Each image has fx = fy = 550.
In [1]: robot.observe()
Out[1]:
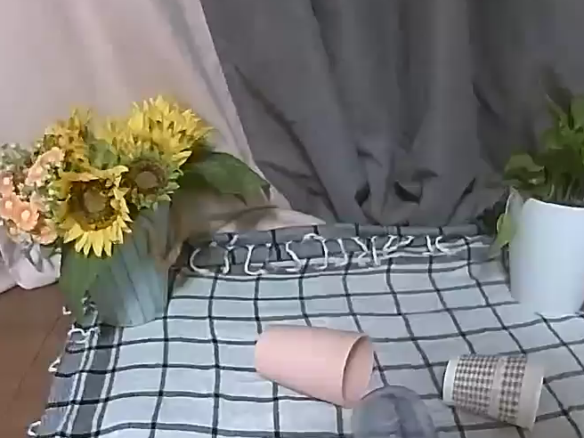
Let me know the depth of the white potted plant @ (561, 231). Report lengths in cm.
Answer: 54.7
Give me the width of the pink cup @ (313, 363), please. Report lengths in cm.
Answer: 6.8
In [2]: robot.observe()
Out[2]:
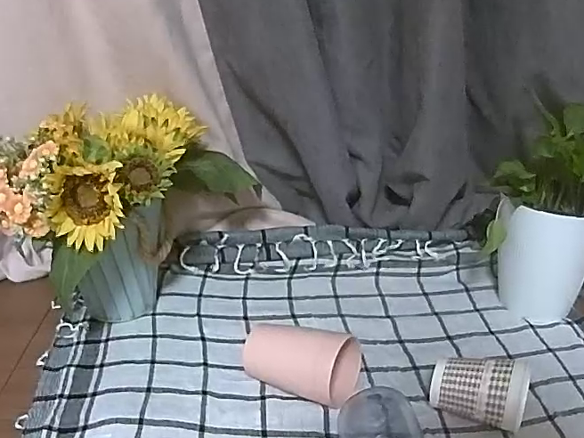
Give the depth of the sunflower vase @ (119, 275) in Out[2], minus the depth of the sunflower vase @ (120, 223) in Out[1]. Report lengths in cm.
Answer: 12.4
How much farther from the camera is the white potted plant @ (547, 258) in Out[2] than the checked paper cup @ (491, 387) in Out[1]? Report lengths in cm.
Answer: 12.0
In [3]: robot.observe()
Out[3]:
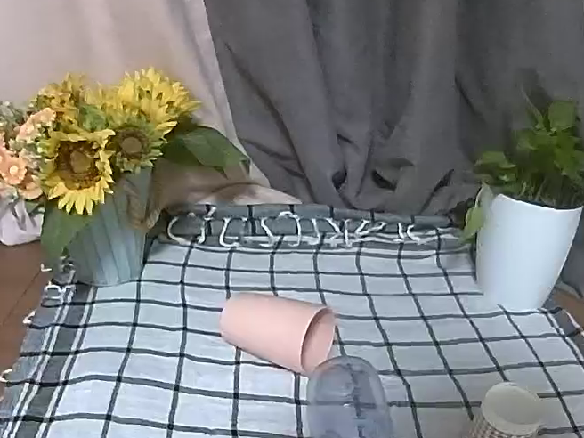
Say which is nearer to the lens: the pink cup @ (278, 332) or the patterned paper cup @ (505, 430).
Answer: patterned paper cup
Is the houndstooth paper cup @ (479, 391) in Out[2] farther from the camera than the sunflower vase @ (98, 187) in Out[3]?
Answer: no
